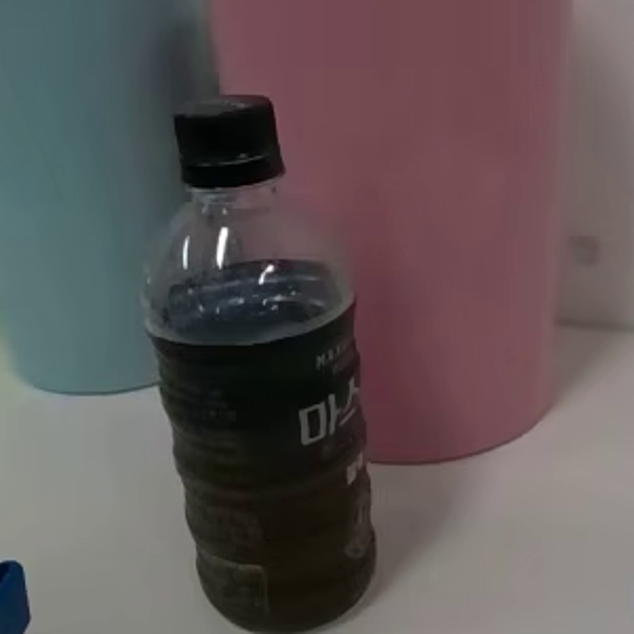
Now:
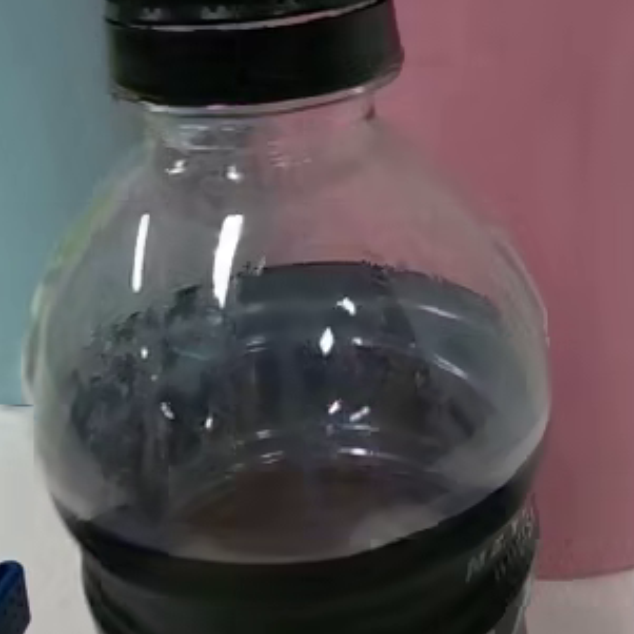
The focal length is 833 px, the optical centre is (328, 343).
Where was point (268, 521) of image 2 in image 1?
[239, 334]
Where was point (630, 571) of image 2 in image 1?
[463, 459]
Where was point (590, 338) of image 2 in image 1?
[418, 308]
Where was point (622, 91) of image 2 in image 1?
[414, 177]
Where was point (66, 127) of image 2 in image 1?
[118, 206]
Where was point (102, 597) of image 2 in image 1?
[173, 387]
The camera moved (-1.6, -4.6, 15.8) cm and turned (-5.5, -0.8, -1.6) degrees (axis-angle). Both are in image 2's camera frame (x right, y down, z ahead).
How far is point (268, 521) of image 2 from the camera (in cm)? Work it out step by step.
In image 1: (239, 334)
Lens distortion: small
Corrected for the turn = (239, 334) rotated by (5.5, 0.8, 1.6) degrees = (252, 251)
Shift in y = 251 − 521 = -270 px
Pixels from centre = 251 − 343 = -92 px
Depth = (focal length × move down − pixels from centre × move ahead) ÷ shift = (833 × (-4.6) − (-92) × 15.8) ÷ (-270) = (-3831.8 − (-1453.6)) ÷ (-270) = -2378.2 ÷ (-270) = 8.8 cm
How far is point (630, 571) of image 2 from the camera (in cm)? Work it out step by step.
In image 1: (463, 459)
Lens distortion: small
Corrected for the turn = (463, 459) rotated by (5.5, 0.8, 1.6) degrees = (472, 382)
Shift in y = 382 − 571 = -189 px
Pixels from centre = 382 − 343 = 39 px
Depth = (focal length × move down − pixels from centre × move ahead) ÷ shift = (833 × (-4.6) − 39 × 15.8) ÷ (-189) = (-3831.8 − 616.2) ÷ (-189) = -4448 ÷ (-189) = 23.5 cm
